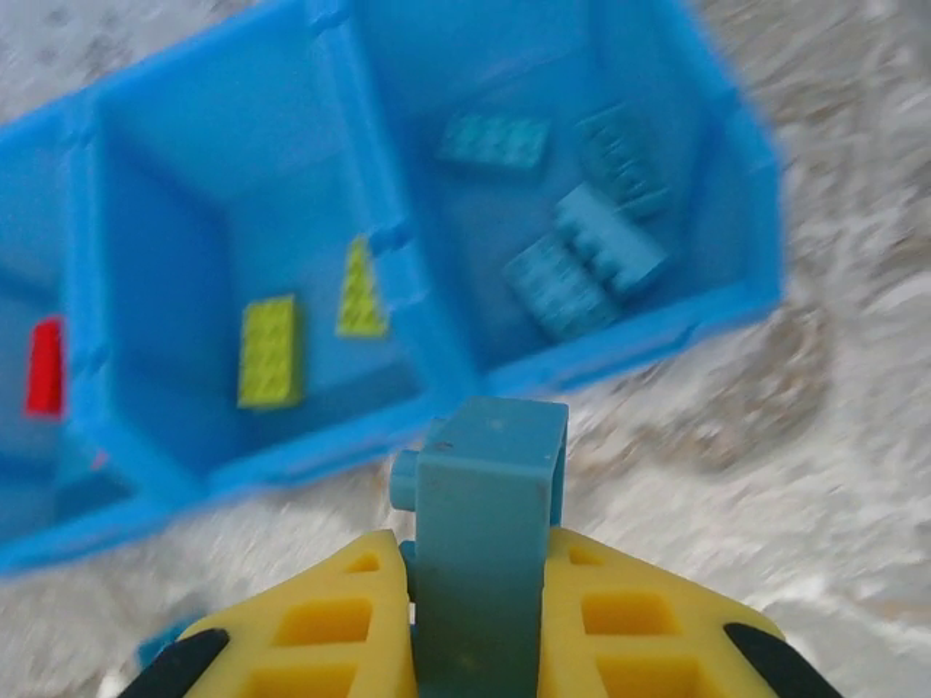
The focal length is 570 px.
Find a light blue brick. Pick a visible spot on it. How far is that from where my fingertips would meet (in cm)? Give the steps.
Where the fingertips would meet: at (474, 564), depth ~ 9.3 cm
Light blue brick: at (616, 250), depth ~ 29.6 cm
Ahead = object depth - fingertip depth = 29.6 - 9.3 = 20.3 cm
Right of the fingertips ~ 7.6 cm
Down from the fingertips ~ -8.7 cm
Distance = sqrt(ahead**2 + right**2 + down**2) = sqrt(20.3**2 + 7.6**2 + (-8.7)**2) = 23.4 cm
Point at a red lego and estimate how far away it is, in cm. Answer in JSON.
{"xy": [44, 399], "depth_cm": 36.1}
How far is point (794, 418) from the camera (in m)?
0.283
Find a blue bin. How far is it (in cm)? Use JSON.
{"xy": [201, 185], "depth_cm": 38.5}
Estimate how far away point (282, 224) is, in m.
0.393
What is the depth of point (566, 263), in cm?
31.0
